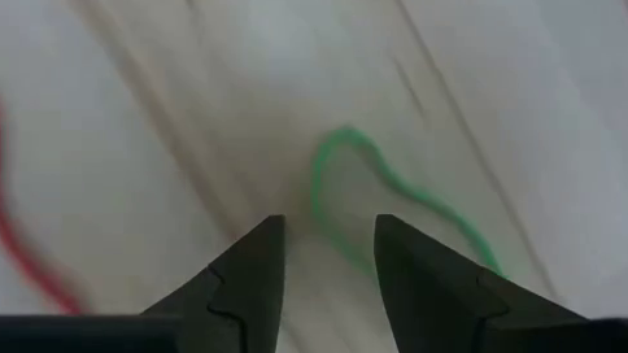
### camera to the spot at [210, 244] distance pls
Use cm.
Approximately 11 centimeters.

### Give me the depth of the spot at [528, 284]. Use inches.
That's 5 inches.

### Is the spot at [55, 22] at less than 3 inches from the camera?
No.

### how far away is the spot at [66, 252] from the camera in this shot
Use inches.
Roughly 4 inches from the viewpoint.

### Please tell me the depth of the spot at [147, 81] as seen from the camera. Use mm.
It's about 101 millimeters away.

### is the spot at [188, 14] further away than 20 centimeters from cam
No.

